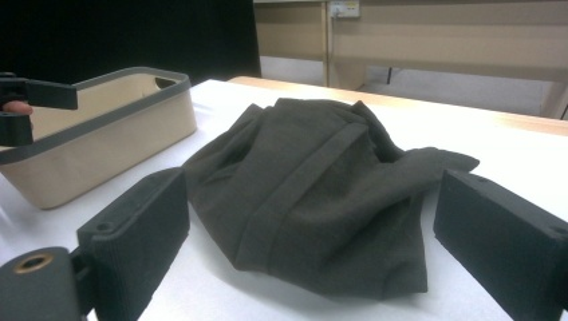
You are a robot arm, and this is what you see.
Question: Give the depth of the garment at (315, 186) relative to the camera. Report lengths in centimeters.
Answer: around 23.8 centimetres

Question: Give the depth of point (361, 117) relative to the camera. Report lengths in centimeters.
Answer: around 31.2 centimetres

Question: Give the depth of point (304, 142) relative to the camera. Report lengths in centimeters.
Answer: around 28.2 centimetres

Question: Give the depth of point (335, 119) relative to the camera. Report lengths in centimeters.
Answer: around 30.4 centimetres

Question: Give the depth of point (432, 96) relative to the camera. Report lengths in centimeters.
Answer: around 218.0 centimetres

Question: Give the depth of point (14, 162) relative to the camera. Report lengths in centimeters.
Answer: around 30.3 centimetres

